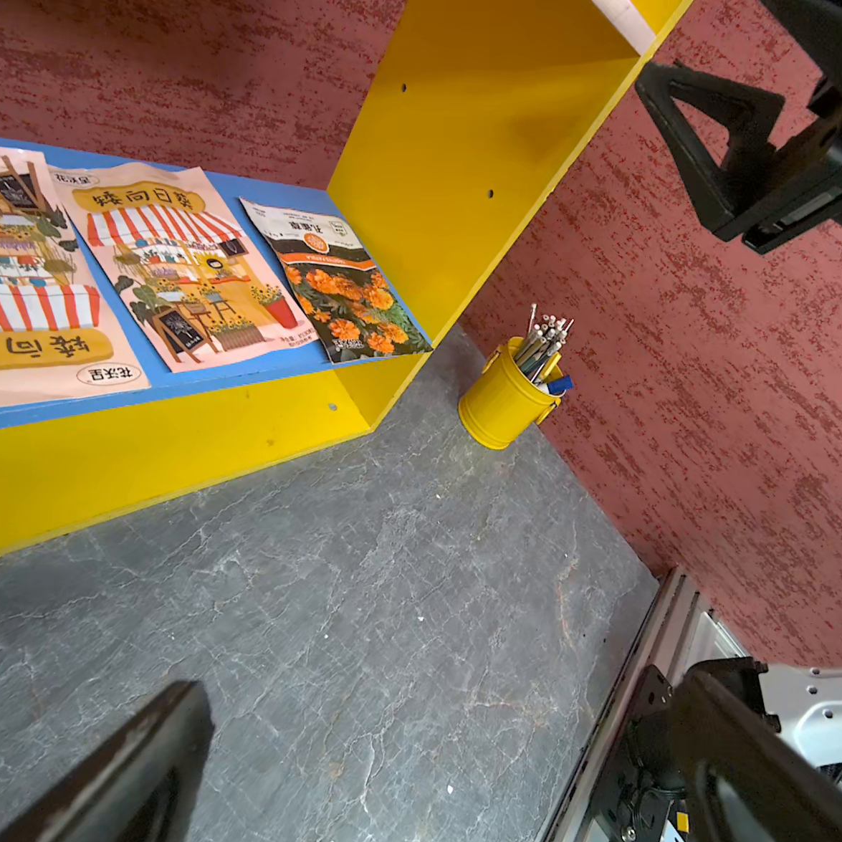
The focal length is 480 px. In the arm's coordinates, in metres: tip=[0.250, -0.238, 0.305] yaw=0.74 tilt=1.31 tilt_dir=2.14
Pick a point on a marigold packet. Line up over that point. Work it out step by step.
Marigold packet: at (350, 302)
Where the gripper would land: below the image
Error right in the image ~ 0.000 m
Error up in the image ~ 0.334 m
Image right, in the arm's axes = (cos(yaw), sin(yaw)) = (cos(0.74), sin(0.74)) = (0.738, 0.674)
Image up, in the arm's axes = (-sin(yaw), cos(yaw)) = (-0.674, 0.738)
Move = error right * image right + error up * image up = 0.000 * (0.738, 0.674) + 0.334 * (-0.674, 0.738) = (-0.225, 0.246) m
Target = tip + move = (0.250, -0.238) + (-0.225, 0.246) = (0.025, 0.008) m
Distance to move = sqrt((-0.225)**2 + 0.246**2) = 0.333 m
Lined up to begin with (within 0.02 m)? 0.333 >= 0.02, so no
